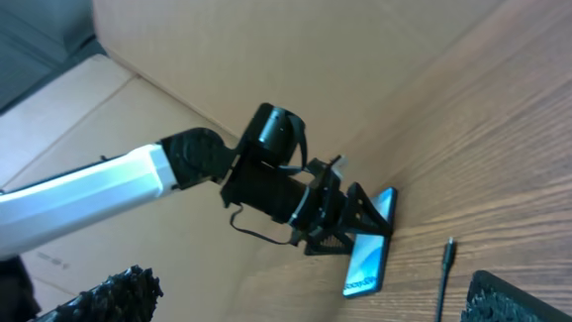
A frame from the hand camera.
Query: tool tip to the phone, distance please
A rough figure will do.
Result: 34 centimetres
